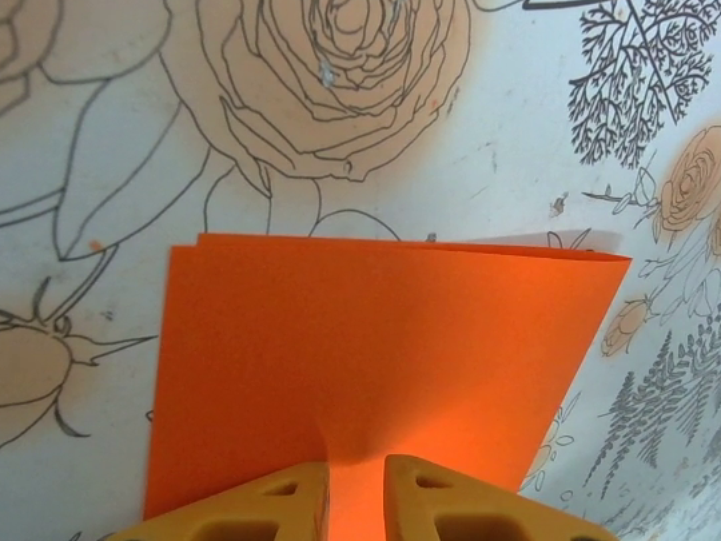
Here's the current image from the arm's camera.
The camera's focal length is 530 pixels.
> How far from the camera would you say the paper located at column 378, row 329 is?
[A] 83 millimetres
[B] 167 millimetres
A
> For alignment with the paper located at column 378, row 329, how much vertical motion in the tool frame does the gripper need?
[A] 30 millimetres up
[B] 30 millimetres down
A
> Which way is the paper located at column 378, row 329 from the fingertips, left or right, and how far? Report lengths in millimeters.
3 millimetres to the right
